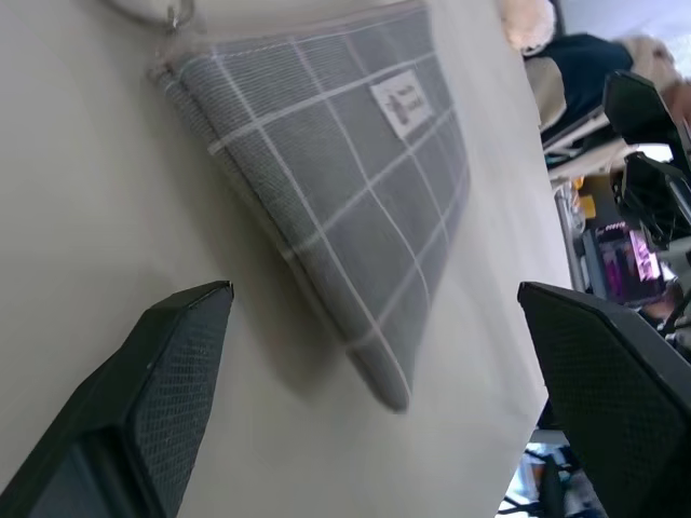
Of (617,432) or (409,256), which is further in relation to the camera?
(409,256)

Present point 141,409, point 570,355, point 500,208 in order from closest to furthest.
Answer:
point 141,409
point 570,355
point 500,208

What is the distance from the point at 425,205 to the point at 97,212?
0.128 m

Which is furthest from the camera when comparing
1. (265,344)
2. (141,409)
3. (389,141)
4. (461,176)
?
(461,176)

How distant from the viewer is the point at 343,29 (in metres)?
0.159

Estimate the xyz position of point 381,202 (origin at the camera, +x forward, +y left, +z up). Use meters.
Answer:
(0.149, -0.013, 0.020)

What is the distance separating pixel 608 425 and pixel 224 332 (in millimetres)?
75

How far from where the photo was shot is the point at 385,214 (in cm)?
14.9

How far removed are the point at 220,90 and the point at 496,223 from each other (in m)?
0.279

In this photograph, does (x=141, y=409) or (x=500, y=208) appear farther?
(x=500, y=208)

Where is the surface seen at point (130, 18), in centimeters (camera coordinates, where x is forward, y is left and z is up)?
(10.2, 5.3, 5.9)

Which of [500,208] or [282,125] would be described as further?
[500,208]

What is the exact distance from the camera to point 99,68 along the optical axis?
96 millimetres

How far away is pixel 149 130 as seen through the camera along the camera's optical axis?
0.337 feet

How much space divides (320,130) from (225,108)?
3.5cm

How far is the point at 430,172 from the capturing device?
7.67 inches

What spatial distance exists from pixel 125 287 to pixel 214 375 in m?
0.029

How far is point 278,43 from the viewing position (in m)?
0.119

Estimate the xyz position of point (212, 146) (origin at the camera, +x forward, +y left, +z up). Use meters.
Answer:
(0.100, 0.031, 0.027)

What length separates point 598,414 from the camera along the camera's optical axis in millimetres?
72

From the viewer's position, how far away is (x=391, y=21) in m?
0.201

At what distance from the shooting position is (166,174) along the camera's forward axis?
0.105m

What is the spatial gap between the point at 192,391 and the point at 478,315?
222 millimetres
